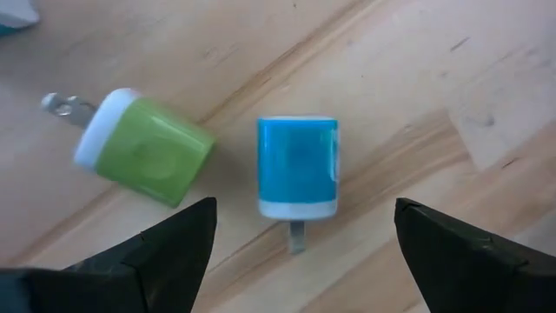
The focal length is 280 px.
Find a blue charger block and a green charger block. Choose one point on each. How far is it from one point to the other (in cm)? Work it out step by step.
Blue charger block: pixel (296, 167), depth ≈ 9.3 cm
Green charger block: pixel (142, 147), depth ≈ 8.6 cm
Difference in the image plane ≈ 4.8 cm
Depth difference = 9.3 - 8.6 = 0.7 cm
Straight-line distance = √(difference in the image plane² + depth difference²) = √(4.8² + 0.7²) = 4.9 cm
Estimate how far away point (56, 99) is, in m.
0.106
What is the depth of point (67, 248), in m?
0.119
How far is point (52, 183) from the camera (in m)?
0.112
